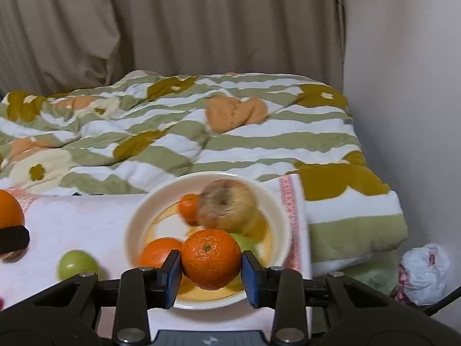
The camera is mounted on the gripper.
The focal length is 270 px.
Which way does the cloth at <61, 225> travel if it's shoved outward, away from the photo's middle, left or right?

left

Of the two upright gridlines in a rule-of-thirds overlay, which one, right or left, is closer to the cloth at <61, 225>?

left

